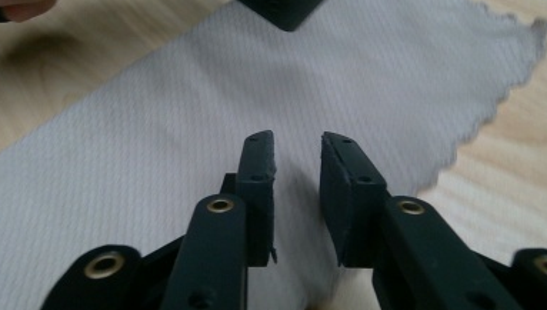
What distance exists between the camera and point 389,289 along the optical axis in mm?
67

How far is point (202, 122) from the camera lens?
13.5cm

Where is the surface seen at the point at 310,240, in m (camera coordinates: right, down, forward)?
(0.013, 0.029, 0.107)

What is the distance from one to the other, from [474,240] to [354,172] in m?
0.062

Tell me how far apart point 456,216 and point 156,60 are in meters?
0.148

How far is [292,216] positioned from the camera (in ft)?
0.367

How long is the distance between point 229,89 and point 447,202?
0.100m

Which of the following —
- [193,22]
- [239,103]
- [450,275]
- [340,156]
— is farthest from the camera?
[193,22]

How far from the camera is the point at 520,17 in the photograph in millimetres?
153

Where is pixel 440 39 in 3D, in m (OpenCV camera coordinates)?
(0.081, -0.056, 0.149)

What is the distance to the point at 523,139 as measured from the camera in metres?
0.121

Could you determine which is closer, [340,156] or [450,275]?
[450,275]

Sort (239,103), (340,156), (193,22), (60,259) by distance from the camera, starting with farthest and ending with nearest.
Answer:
(193,22) → (239,103) → (60,259) → (340,156)

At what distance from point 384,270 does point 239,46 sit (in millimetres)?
125

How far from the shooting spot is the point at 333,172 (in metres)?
0.084

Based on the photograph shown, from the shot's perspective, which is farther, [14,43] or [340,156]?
[14,43]

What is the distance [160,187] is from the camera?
0.121m

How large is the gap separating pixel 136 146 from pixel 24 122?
59 millimetres

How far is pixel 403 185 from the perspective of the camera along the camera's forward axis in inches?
4.54

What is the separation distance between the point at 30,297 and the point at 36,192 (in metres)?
0.041

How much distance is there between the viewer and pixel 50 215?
0.119 m

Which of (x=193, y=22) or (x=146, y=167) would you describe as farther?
(x=193, y=22)

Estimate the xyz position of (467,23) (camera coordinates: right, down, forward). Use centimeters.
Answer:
(9.7, -6.6, 15.3)
